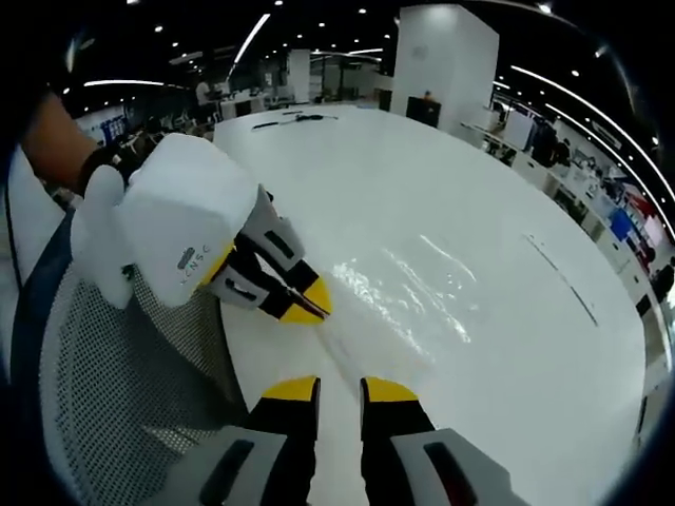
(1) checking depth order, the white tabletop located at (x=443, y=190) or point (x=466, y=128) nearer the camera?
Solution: the white tabletop located at (x=443, y=190)
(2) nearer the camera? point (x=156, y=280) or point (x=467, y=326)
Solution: point (x=156, y=280)
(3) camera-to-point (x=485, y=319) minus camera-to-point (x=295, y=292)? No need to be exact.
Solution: 33mm
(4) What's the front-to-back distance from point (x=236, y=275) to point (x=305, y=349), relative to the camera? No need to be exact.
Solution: 51mm
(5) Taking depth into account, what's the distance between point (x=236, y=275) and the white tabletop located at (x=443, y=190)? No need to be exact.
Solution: 467mm
